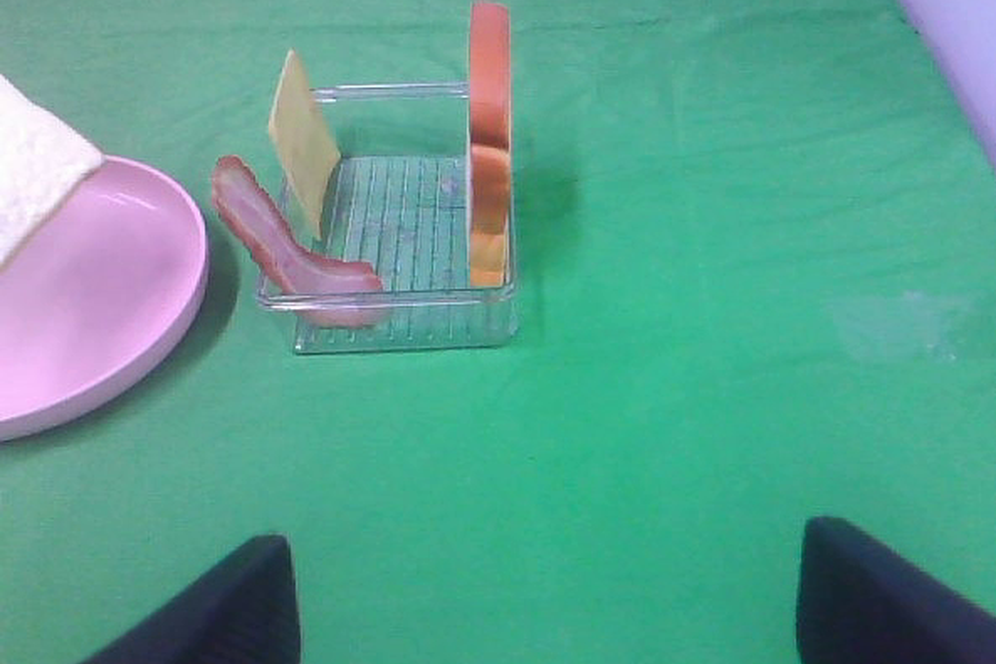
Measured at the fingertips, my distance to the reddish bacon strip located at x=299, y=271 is 14.1 in.
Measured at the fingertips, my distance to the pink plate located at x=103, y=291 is 17.4 in.
